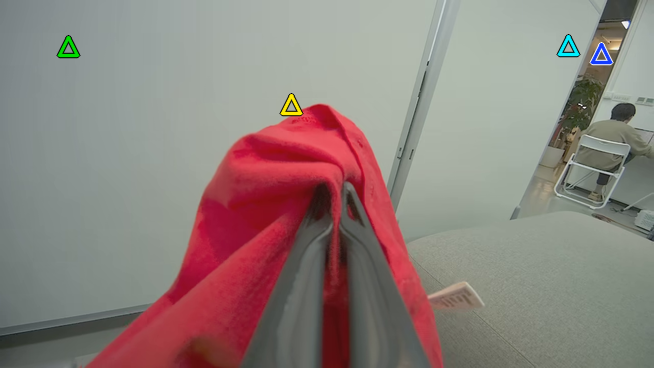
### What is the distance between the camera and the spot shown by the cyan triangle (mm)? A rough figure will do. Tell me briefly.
Approximately 1005 mm.

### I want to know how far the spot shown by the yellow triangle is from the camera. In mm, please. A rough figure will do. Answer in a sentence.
The depth is 562 mm.

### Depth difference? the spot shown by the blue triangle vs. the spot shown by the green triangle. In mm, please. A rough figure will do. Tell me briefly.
Around 3040 mm deeper.

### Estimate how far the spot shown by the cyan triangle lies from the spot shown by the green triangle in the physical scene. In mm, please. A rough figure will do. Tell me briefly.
Roughly 1609 mm.

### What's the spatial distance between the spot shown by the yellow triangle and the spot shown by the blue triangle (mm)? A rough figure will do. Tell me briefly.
Roughly 5258 mm.

